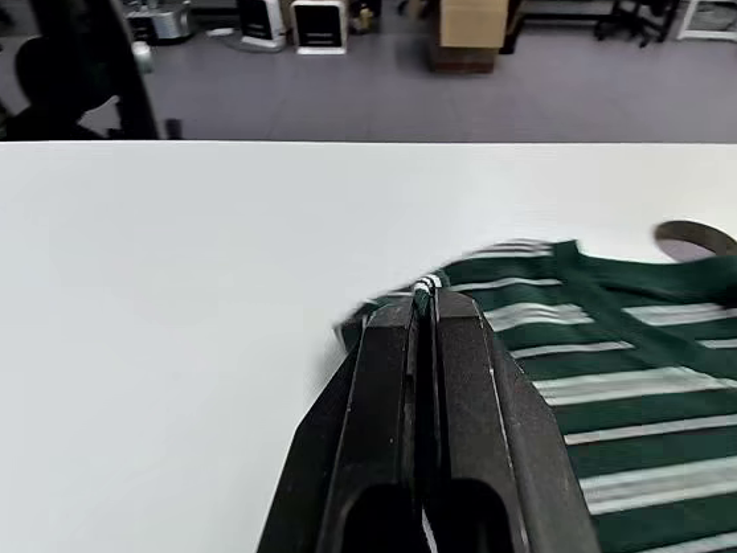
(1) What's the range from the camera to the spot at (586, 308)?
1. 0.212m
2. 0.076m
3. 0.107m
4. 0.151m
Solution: 1. 0.212m
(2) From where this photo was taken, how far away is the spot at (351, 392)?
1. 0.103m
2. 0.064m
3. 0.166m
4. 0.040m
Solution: 2. 0.064m
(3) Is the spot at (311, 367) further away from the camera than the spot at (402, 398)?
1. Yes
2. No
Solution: 1. Yes
